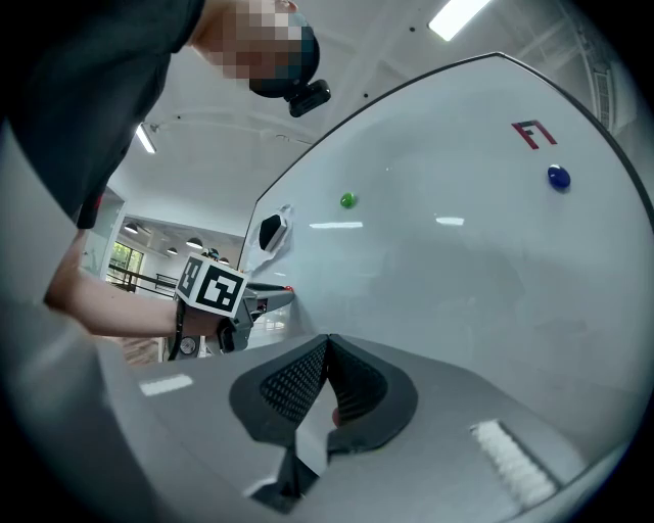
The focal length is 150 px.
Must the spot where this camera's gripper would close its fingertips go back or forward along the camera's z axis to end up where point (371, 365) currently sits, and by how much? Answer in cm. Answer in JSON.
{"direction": "back", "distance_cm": 4.5}

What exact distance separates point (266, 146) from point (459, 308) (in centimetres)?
335.0

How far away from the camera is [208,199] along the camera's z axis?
2.687 metres

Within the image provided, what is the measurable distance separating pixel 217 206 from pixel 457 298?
382.4cm

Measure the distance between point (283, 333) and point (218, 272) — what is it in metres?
0.206

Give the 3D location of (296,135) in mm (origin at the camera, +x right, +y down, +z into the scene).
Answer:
(-576, -2111, 2220)

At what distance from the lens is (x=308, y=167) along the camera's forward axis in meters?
0.467

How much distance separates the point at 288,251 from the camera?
0.386 meters

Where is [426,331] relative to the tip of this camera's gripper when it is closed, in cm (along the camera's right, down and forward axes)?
(10.9, 2.5, 3.2)

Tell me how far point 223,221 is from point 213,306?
347.9cm

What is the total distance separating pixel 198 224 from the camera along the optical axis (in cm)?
258.0

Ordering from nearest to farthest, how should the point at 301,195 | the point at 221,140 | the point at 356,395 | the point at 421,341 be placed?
the point at 356,395 → the point at 421,341 → the point at 301,195 → the point at 221,140

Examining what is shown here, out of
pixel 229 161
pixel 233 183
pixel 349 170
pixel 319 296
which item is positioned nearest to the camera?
pixel 319 296

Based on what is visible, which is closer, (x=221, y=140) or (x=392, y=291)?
(x=392, y=291)

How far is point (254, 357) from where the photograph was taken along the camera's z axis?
63mm

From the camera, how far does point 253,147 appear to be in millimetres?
2380

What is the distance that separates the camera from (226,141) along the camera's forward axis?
2.187m

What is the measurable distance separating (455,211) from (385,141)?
0.208 metres

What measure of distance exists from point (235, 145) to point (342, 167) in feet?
10.897

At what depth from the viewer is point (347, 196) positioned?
270mm

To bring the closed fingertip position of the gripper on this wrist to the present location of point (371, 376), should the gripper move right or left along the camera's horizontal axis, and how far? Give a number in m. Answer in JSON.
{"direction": "right", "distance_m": 0.026}

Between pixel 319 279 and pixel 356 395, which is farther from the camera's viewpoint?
pixel 319 279

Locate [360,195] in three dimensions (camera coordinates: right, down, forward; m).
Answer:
(0.054, -0.111, 0.262)

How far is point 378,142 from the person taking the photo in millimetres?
265

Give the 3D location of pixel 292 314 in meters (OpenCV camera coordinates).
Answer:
(-0.078, 0.118, 0.307)

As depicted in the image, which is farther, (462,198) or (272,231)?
(272,231)

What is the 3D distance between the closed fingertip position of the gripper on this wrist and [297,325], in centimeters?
20.4
